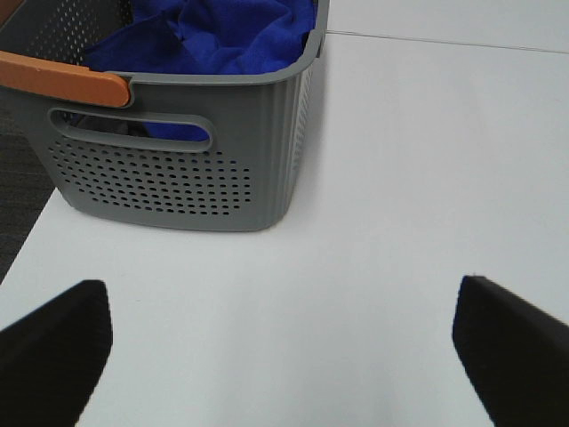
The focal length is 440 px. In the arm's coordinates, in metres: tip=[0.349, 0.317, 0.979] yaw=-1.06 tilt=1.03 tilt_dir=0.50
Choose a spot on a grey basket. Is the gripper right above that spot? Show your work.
Grey basket: at (228, 182)
Going straight down, the gripper lands: below the picture
Error right in the picture ≈ -0.038 m
Error up in the picture ≈ 0.188 m
Picture right, in the arm's axes = (cos(yaw), sin(yaw)) = (cos(-1.06), sin(-1.06)) = (0.489, -0.872)
Picture up, in the arm's axes = (-sin(yaw), cos(yaw)) = (0.872, 0.489)
Move = error right · picture right + error up · picture up = -0.038 · (0.489, -0.872) + 0.188 · (0.872, 0.489) = (0.145, 0.125) m
Target = tip + move = (0.349, 0.317) + (0.145, 0.125) = (0.494, 0.442) m
Length of the move = √(0.145² + 0.125²) = 0.191 m
Lined up (within 0.02 m)? 0.191 ≥ 0.02, so no
